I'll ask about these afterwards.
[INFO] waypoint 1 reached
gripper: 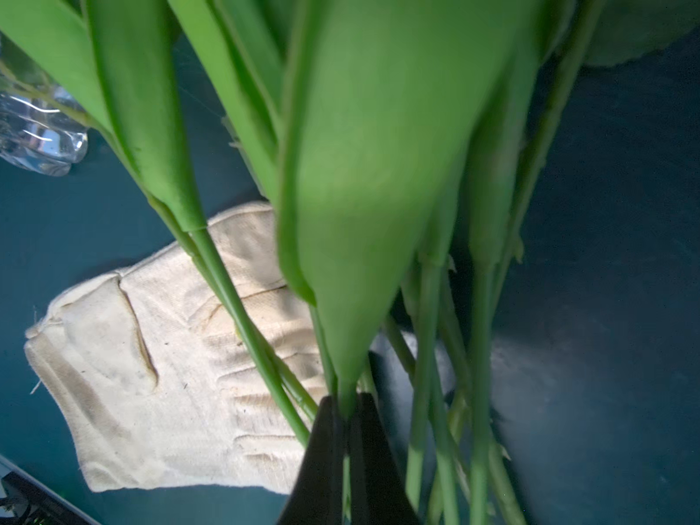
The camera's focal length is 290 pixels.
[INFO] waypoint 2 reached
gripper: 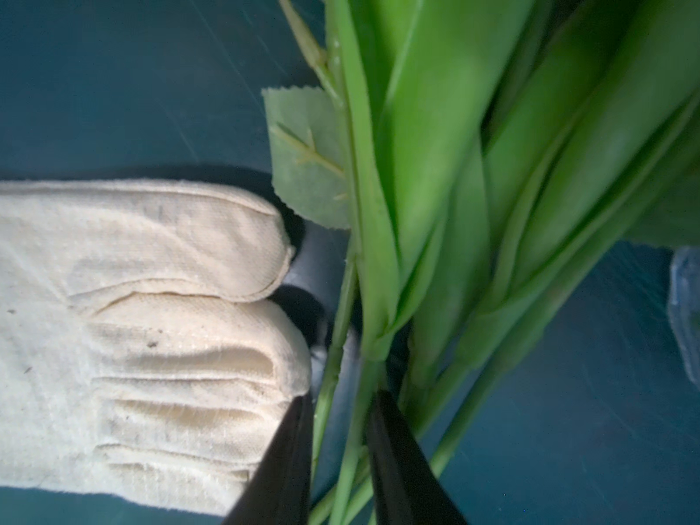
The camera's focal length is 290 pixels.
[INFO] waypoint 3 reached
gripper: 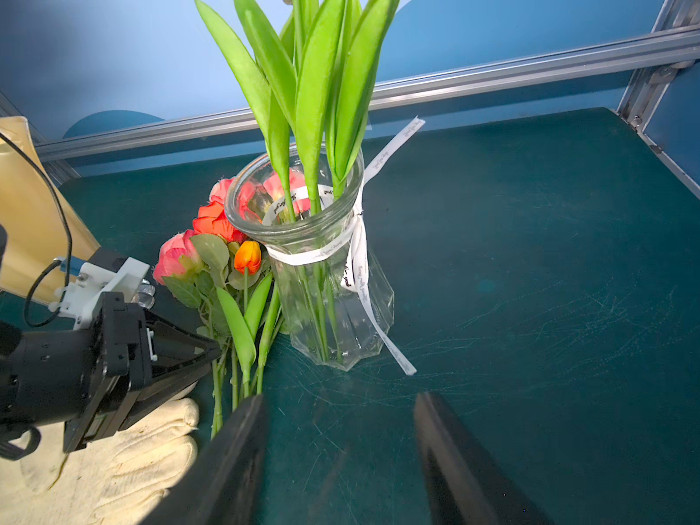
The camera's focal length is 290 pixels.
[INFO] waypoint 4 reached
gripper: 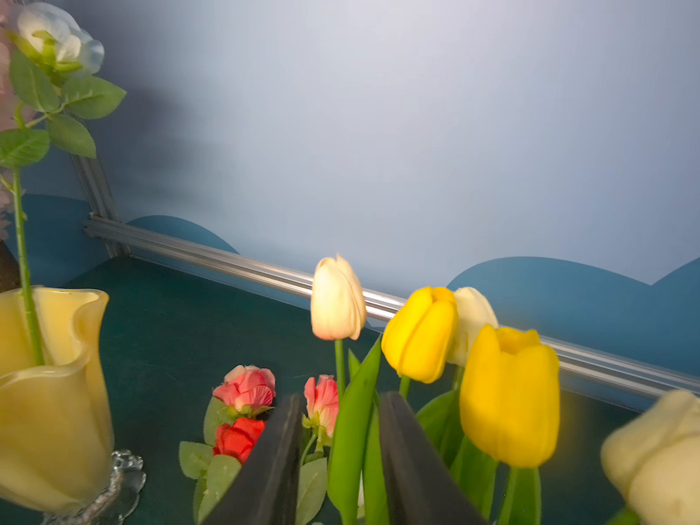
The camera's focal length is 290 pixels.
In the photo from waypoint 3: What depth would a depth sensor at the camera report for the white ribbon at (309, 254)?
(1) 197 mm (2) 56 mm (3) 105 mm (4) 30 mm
1

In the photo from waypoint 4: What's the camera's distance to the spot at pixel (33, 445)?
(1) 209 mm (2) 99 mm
1

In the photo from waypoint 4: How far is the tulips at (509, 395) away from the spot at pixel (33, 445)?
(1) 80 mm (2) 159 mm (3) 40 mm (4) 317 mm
4

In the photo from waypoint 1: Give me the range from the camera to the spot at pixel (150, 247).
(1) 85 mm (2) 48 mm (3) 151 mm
3

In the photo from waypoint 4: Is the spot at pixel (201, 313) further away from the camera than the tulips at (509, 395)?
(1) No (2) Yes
2

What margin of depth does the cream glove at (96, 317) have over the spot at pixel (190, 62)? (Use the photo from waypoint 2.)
21 mm.

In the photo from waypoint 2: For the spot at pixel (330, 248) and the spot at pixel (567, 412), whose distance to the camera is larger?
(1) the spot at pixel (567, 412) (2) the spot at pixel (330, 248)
1

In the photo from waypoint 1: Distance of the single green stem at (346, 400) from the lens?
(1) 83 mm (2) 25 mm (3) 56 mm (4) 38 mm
1

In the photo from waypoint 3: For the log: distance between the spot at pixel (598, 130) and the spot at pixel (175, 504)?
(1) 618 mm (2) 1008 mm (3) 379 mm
1

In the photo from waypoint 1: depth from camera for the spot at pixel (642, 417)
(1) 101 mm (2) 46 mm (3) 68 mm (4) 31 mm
1

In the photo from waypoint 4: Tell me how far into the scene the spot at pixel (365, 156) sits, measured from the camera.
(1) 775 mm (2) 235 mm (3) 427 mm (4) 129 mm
3

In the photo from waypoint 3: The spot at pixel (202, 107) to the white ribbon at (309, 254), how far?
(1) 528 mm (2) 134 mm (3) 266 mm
1

